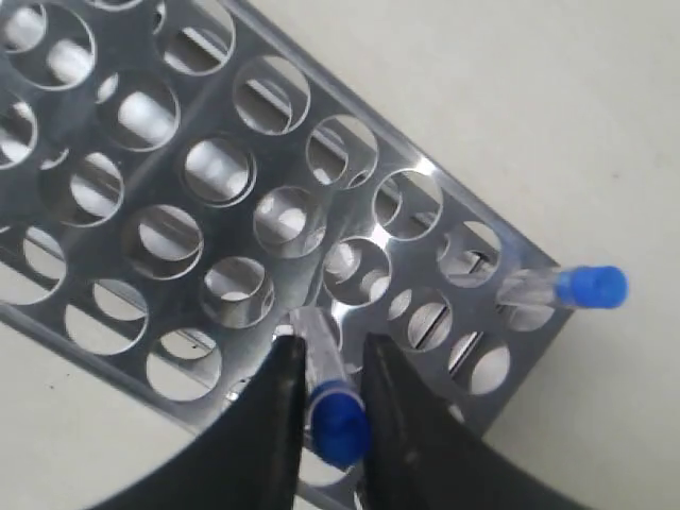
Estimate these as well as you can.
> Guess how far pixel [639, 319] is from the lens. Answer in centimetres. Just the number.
28.3
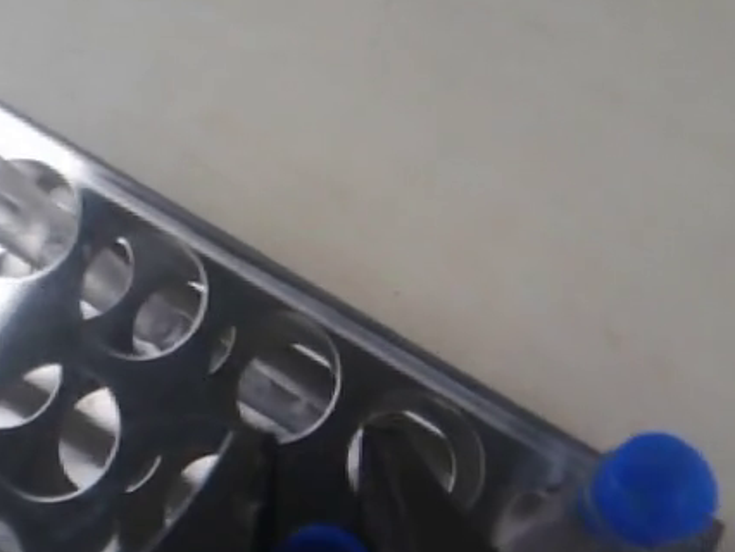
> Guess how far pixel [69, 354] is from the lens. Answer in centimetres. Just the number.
13.9
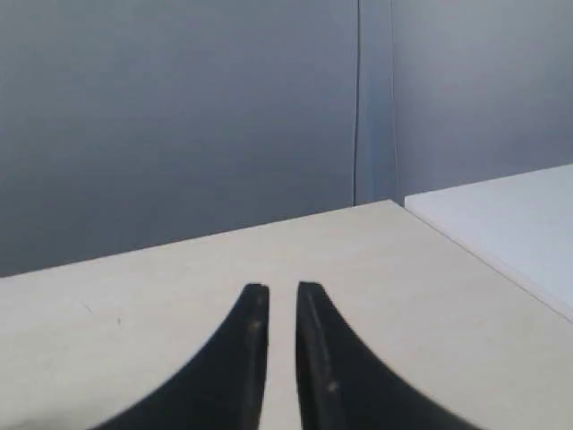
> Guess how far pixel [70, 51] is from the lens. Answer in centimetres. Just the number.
81.6
